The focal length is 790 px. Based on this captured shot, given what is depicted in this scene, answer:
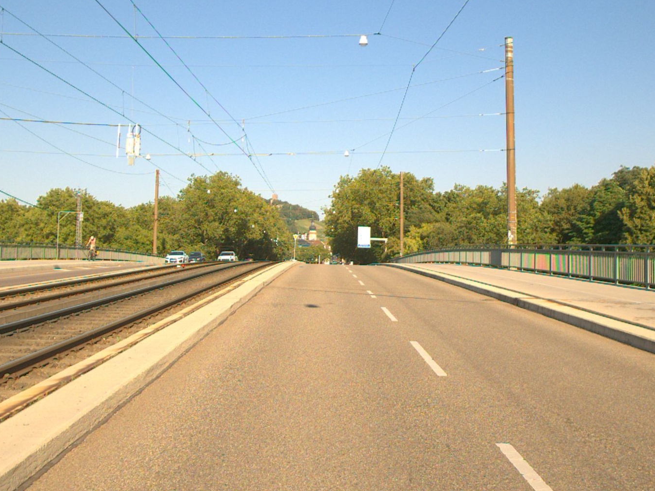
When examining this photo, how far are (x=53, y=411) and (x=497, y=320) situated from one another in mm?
10327

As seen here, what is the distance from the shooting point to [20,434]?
544 centimetres

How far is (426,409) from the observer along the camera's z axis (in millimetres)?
7063

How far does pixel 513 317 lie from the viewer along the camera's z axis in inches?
608

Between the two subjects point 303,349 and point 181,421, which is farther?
point 303,349

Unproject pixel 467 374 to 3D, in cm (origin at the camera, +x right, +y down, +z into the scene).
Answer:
(159, 140, 892)

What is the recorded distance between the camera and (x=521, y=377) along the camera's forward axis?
8.76 meters

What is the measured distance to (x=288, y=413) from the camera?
713cm

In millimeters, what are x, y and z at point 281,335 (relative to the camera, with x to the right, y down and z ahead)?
(-704, 1325, 12144)

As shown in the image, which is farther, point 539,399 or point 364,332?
point 364,332

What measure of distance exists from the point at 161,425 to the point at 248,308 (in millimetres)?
10185

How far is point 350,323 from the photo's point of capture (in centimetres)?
1403

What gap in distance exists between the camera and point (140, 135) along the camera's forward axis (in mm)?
41062

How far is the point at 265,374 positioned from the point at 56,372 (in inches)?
89.3

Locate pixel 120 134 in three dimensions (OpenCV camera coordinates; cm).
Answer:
(-1075, -550, 4096)

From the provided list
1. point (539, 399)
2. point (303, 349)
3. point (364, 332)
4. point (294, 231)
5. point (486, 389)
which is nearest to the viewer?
point (539, 399)

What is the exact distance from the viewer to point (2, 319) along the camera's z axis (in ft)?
43.0

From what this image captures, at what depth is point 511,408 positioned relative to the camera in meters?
7.17

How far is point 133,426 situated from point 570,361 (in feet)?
19.2

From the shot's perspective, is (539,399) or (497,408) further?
(539,399)

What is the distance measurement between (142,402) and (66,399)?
938 mm

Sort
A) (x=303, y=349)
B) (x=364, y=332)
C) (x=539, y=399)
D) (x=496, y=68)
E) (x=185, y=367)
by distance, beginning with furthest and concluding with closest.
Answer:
(x=496, y=68) > (x=364, y=332) > (x=303, y=349) > (x=185, y=367) > (x=539, y=399)

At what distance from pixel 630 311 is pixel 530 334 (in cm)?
308
